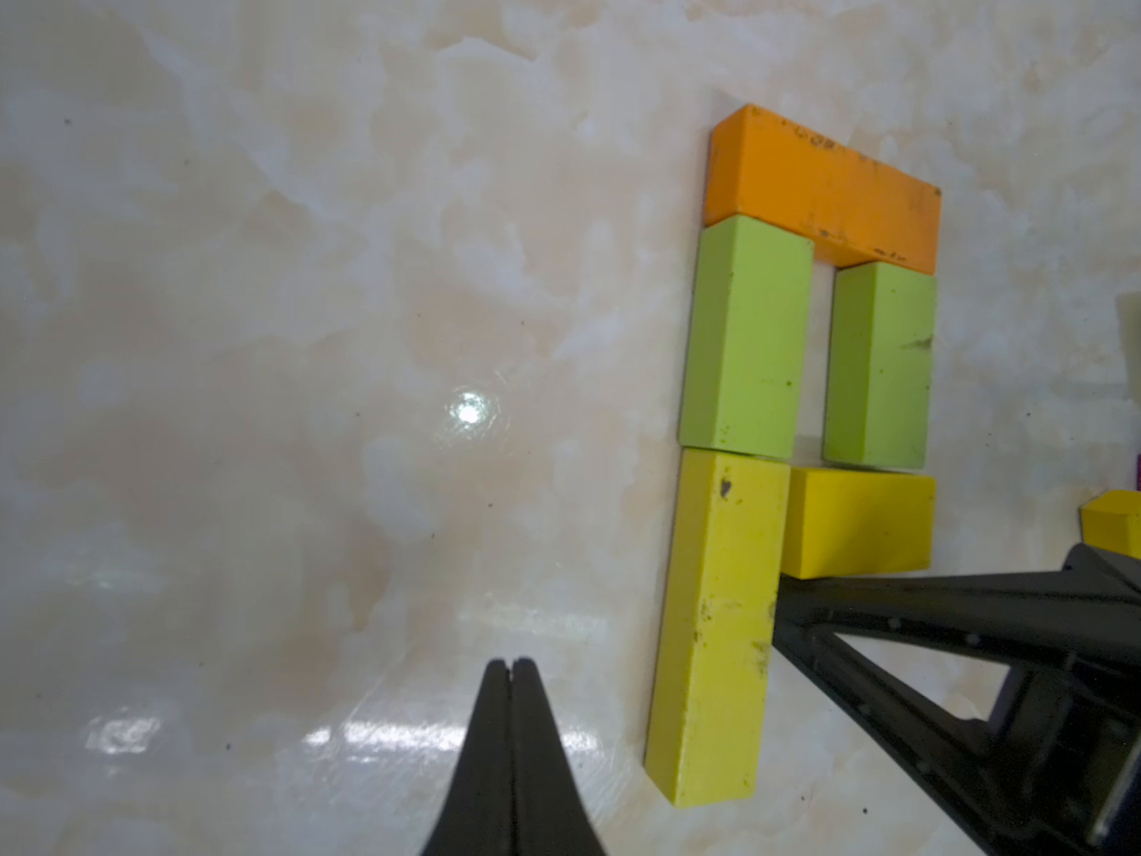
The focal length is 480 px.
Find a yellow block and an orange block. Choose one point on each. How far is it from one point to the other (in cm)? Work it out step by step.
Yellow block: at (731, 491), depth ≈ 13.0 cm
Orange block: at (793, 180), depth ≈ 13.6 cm
Difference across the image ≈ 8.5 cm
Depth difference = 13.6 − 13.0 = 0.6 cm
Distance = √(difference across the image² + depth difference²) = √(8.5² + 0.6²) = 8.5 cm
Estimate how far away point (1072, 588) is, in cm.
11.6
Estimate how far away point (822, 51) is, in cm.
15.9
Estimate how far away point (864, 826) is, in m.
0.17
